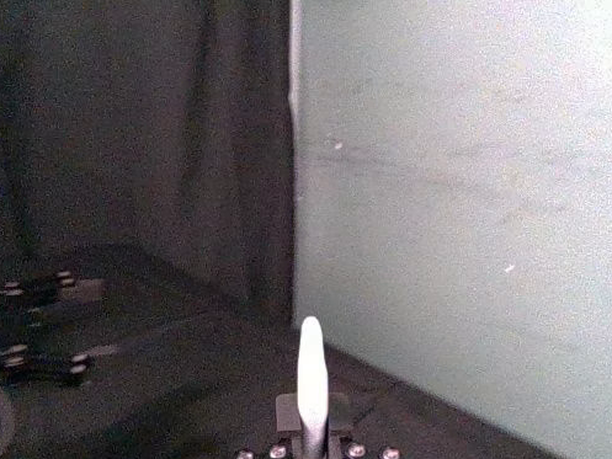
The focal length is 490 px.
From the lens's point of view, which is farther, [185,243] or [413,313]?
[185,243]

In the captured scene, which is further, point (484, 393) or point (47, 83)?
point (484, 393)

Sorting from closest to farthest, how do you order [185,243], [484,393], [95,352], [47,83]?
[95,352]
[47,83]
[484,393]
[185,243]

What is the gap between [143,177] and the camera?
84.7 cm

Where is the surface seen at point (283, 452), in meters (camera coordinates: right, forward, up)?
(-0.006, 0.132, -0.061)

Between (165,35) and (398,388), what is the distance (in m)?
0.650

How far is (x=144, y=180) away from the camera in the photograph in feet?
2.785

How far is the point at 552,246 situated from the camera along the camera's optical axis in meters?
0.671

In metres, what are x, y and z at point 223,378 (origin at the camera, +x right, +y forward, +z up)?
(-0.085, 0.495, -0.153)

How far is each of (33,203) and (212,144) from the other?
0.315 meters

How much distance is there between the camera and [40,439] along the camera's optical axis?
399 millimetres

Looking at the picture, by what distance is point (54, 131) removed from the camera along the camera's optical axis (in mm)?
742

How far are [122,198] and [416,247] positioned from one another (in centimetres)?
51.4

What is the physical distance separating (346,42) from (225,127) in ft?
0.837

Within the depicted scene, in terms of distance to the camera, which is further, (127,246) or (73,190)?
(127,246)

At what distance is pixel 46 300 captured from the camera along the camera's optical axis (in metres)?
0.396

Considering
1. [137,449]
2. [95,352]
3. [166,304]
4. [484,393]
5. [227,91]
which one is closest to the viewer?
[95,352]

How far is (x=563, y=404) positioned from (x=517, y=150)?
367 millimetres

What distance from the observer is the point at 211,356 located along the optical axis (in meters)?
0.533

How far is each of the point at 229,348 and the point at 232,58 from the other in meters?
0.523

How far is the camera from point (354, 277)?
2.966ft

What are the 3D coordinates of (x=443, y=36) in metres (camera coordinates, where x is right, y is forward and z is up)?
(0.196, 0.701, 0.277)

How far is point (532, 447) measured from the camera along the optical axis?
16.68 inches
